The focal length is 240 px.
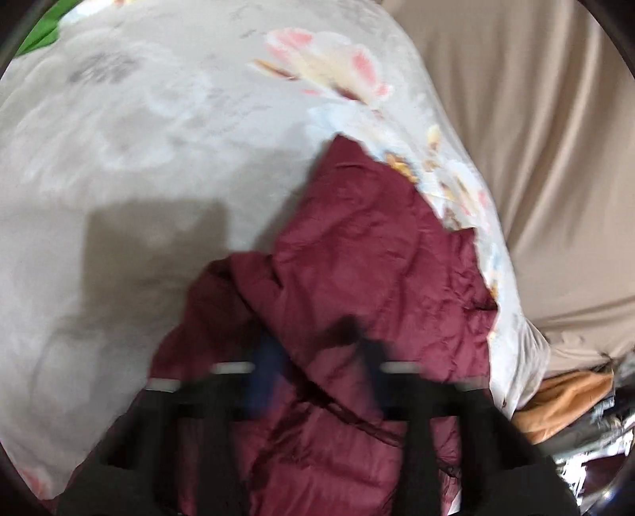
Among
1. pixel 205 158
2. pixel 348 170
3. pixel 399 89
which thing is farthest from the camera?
pixel 399 89

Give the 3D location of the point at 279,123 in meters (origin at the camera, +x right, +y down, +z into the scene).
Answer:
(-0.035, -0.127, 0.200)

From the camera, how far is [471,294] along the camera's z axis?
0.296 metres

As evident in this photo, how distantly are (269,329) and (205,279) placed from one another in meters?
0.044

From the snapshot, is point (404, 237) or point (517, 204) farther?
point (517, 204)

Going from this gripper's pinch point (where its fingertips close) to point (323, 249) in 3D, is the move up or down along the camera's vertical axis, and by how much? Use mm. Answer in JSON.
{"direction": "up", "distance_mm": 42}

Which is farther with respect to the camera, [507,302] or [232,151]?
[507,302]

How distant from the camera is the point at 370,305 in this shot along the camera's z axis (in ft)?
0.550

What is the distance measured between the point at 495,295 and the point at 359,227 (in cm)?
40.0

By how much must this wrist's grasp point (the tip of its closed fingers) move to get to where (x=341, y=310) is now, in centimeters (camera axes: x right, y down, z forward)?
(1.4, -0.4, 1.9)

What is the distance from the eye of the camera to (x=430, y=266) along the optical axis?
22.7cm

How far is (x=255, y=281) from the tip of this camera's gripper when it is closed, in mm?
41

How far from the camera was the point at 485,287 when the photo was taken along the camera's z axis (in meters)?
0.326

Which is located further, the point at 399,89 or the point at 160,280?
the point at 399,89

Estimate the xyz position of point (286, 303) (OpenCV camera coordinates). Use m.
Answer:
(-0.017, 0.023, 0.131)

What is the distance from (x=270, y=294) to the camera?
0.128m

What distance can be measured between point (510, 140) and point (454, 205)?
0.193 m

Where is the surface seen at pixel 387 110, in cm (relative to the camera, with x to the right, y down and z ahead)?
(10.8, -23.3, 31.9)

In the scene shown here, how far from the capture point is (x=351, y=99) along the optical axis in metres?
0.272

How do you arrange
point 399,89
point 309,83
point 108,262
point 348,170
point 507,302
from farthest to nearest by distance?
1. point 507,302
2. point 399,89
3. point 309,83
4. point 348,170
5. point 108,262

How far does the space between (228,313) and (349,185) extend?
0.129m

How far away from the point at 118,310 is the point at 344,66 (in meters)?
0.382

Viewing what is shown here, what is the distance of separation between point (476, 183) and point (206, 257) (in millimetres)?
508

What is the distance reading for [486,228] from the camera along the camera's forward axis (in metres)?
0.395

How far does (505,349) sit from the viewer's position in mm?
442

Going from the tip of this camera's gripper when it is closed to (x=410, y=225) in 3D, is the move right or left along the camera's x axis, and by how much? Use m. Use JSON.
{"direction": "right", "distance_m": 0.089}

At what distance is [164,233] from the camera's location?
126mm
